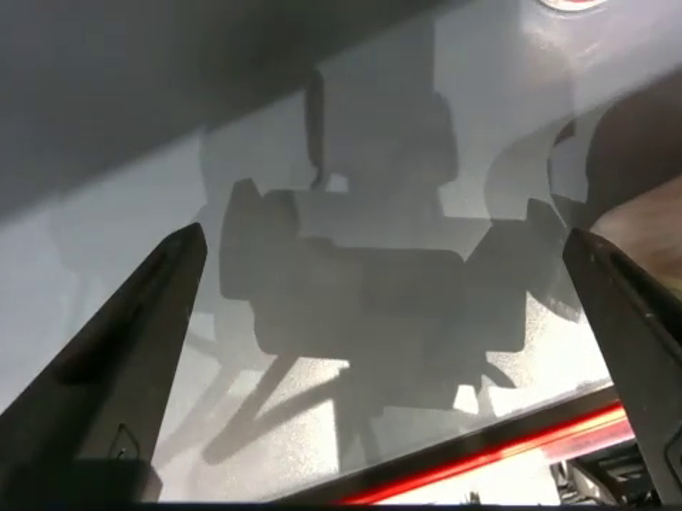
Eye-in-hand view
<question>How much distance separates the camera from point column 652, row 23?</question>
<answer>14.8 centimeters.</answer>
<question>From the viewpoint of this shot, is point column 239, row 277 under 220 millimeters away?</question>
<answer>Yep.</answer>
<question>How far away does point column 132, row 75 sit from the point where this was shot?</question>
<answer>17.6 centimeters.</answer>
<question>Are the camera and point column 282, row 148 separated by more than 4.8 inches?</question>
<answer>Yep.</answer>
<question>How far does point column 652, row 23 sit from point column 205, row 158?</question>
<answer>15.7 centimeters.</answer>
